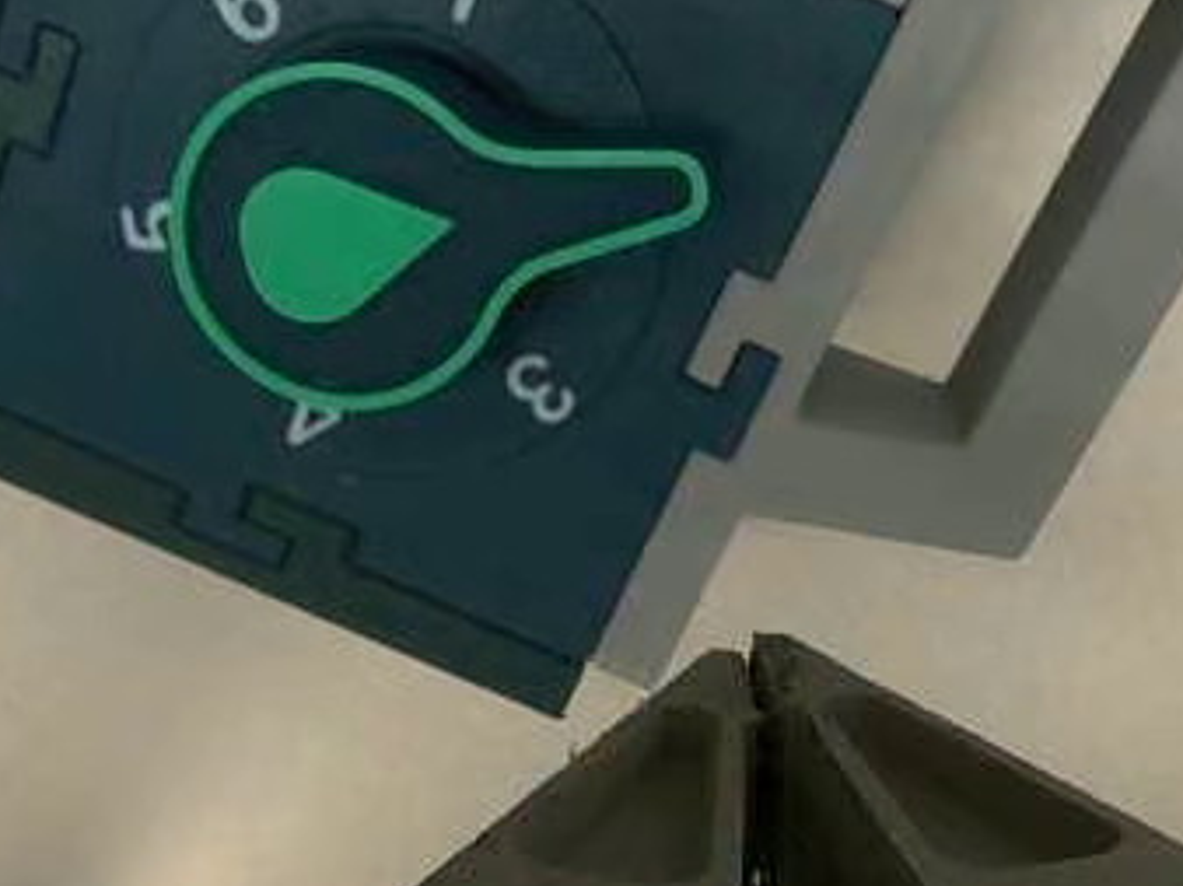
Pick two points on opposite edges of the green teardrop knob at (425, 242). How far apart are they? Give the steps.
Actual span ~ 3.7 cm
Edges: (377, 412), (462, 116)
Span in pixels = sqrt((462 - 377)**2 + (412 - 116)**2) = 308 px
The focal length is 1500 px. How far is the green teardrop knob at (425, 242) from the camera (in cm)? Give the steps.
Distance = focal length * actual span / span in pixels = 1500 * 3.7 / 308 = 18.0 cm
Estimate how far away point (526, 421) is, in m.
0.199
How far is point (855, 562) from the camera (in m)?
0.295
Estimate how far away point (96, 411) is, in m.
0.205
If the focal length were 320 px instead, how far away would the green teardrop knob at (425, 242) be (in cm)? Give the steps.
Distance = focal length * actual span / span in pixels = 320 * 3.7 / 308 = 3.8 cm
